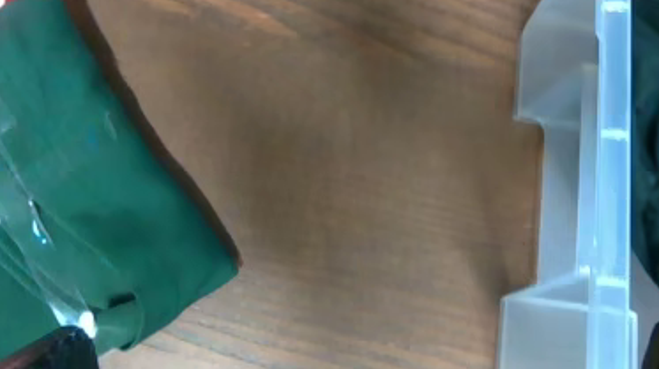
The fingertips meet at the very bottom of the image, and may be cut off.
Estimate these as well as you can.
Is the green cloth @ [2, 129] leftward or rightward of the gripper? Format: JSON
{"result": "left"}
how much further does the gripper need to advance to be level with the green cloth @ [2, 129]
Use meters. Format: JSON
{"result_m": 0.160}
